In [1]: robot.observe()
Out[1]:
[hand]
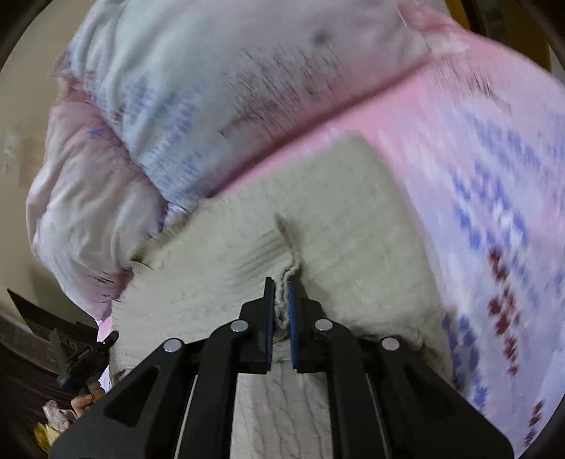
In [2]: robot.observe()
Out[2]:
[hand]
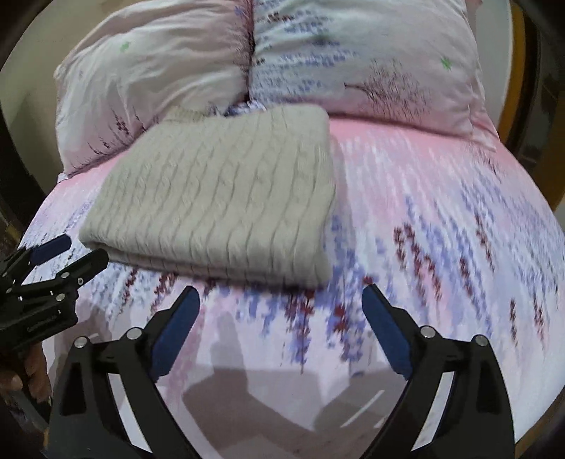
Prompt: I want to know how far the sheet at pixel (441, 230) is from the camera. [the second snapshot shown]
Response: 15.2 cm.

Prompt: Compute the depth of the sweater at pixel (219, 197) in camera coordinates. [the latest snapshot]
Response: 14.1 cm.

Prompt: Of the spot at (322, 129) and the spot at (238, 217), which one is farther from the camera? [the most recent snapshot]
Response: The spot at (322, 129).

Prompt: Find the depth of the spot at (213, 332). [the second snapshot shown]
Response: 11.9 cm.

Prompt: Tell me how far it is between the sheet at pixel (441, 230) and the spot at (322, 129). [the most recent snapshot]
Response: 13.5 cm.

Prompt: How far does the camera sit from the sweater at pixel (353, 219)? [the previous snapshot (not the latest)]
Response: 11.9 cm.

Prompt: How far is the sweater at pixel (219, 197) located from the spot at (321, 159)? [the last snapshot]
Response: 7.2 cm.

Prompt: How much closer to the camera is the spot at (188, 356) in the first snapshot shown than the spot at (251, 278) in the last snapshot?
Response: 7.0 cm.

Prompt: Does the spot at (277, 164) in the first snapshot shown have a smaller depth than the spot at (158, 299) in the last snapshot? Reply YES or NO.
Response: NO.

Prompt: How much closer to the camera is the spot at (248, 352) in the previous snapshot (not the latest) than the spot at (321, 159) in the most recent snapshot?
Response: 6.6 cm.

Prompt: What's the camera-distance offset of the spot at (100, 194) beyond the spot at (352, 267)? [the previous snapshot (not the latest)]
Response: 13.0 cm.

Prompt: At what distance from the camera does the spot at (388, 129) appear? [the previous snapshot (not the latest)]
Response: 14.8 cm.

